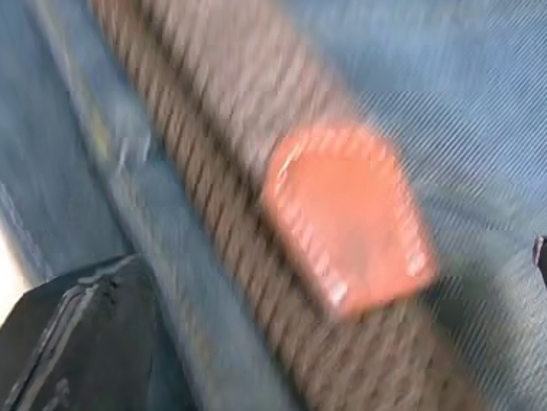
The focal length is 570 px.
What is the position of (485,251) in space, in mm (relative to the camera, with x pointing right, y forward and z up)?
(42, 111, -9)

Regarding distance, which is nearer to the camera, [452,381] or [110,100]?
[452,381]

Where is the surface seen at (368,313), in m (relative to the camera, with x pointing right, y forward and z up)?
(0.015, 0.090, -0.017)

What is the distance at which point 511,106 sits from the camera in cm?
12.8

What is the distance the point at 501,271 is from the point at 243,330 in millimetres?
52

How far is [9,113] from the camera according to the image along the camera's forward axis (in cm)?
12.3

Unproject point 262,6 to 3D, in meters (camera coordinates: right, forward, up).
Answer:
(-0.002, 0.111, 0.038)

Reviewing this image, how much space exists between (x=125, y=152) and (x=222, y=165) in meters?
0.021

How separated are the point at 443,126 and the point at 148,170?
0.063 m

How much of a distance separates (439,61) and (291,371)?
80 millimetres

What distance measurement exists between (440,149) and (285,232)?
0.153 ft

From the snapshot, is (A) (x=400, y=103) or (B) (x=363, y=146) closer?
(B) (x=363, y=146)

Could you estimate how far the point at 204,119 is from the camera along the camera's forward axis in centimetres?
10.4

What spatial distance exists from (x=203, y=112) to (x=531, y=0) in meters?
0.097

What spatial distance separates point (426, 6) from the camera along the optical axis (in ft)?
0.455

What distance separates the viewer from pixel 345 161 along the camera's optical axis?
0.318 feet

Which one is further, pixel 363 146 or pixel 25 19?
pixel 25 19

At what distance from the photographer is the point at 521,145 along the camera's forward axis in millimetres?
124

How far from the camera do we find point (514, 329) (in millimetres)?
104

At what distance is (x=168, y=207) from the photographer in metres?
0.106

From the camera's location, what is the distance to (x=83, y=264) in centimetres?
11.0
